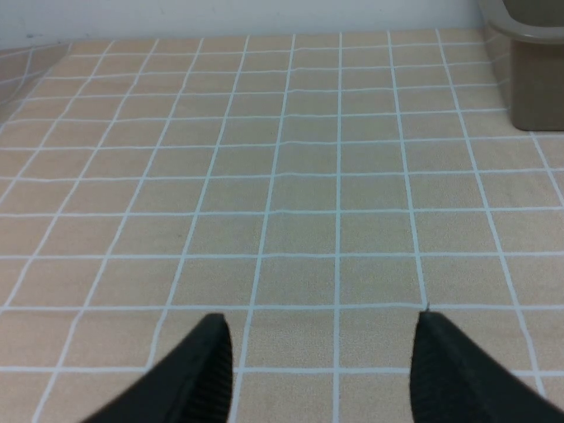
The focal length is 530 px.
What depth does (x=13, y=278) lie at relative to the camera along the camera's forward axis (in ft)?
1.088

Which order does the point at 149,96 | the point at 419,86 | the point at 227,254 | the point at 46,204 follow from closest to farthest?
the point at 227,254, the point at 46,204, the point at 419,86, the point at 149,96

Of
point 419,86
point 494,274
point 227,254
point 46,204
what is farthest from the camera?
point 419,86

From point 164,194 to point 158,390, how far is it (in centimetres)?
30.4

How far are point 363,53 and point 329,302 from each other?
301 mm

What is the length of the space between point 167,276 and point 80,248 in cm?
6.7

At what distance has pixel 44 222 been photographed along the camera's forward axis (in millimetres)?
369

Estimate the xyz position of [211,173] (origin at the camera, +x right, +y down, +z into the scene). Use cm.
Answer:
(-5.2, -2.8, 39.2)

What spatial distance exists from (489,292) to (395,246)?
60mm

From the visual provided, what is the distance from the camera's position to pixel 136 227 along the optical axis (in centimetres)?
35.6

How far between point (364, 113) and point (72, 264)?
0.810ft

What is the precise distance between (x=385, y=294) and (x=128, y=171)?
0.217 metres

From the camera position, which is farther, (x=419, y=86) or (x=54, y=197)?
(x=419, y=86)

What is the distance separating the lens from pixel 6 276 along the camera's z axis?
0.334m

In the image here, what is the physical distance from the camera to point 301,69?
0.497 meters

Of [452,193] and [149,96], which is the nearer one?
[452,193]

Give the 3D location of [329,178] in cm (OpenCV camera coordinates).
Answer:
(3.4, -2.3, 37.4)

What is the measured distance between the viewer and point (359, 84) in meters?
0.467

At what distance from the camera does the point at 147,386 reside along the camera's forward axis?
0.278ft

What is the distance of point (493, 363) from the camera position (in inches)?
3.57

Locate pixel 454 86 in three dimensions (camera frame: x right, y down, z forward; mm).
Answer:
(147, -107, 449)

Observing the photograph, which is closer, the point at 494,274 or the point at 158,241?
the point at 494,274

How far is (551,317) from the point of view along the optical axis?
27.0 centimetres
